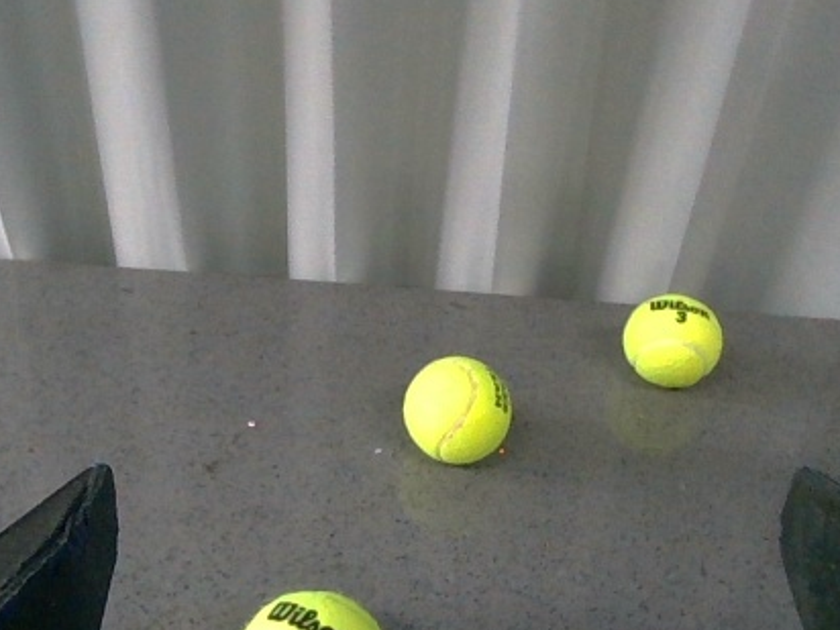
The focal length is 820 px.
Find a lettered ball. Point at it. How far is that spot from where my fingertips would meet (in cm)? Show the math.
Where the fingertips would meet: pixel (439, 501), depth ≈ 10.2 cm
Lettered ball: pixel (669, 333), depth ≈ 57.2 cm
Ahead = object depth − fingertip depth = 57.2 − 10.2 = 47.0 cm
Right of the fingertips ≈ 20.4 cm
Down from the fingertips ≈ -1.9 cm
Straight-line distance = √(ahead² + right² + down²) = √(47.0² + 20.4² + (-1.9)²) = 51.3 cm
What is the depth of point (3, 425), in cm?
52.4
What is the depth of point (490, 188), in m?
0.658
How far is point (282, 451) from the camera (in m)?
0.516
